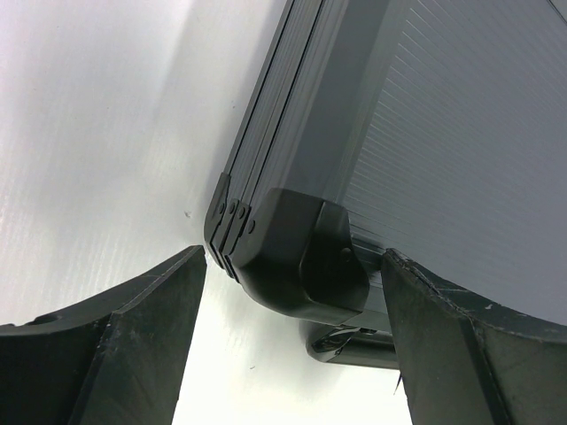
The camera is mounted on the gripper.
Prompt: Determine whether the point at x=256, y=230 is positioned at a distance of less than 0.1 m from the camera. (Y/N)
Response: N

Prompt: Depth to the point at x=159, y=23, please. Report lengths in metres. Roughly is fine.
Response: around 0.18 m

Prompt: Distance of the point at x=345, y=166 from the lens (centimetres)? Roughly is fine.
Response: around 13 cm

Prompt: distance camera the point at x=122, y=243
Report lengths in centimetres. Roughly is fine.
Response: around 19 cm

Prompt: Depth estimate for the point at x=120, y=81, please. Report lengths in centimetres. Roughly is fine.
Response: around 18 cm

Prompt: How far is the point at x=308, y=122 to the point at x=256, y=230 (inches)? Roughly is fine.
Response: around 2 in

